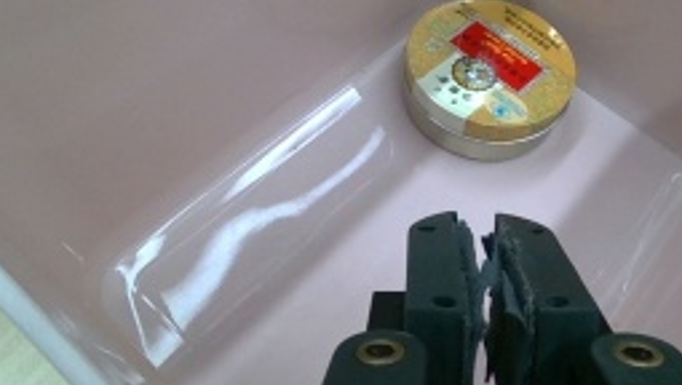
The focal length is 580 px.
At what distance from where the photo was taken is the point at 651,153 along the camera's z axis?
23.7 cm

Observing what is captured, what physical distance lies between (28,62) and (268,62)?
0.083 meters

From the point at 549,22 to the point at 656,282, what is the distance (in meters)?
0.120

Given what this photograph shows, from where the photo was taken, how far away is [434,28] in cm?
24.0

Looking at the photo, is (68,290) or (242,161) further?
(242,161)

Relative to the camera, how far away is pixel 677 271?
0.209 meters

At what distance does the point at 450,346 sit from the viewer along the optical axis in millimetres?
78

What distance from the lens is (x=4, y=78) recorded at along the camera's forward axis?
0.151 metres

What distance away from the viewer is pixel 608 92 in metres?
0.245

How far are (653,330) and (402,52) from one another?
0.158 m

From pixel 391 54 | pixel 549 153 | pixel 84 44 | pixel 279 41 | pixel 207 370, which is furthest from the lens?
pixel 391 54

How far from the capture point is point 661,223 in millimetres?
220

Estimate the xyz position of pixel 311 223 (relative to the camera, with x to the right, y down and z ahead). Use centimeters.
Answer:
(-1.0, 1.2, 21.9)

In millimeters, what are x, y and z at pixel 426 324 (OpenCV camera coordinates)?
(12, 18, 79)

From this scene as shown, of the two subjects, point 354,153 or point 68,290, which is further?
point 354,153

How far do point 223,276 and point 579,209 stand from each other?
13.8cm

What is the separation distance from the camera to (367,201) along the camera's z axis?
0.224 metres
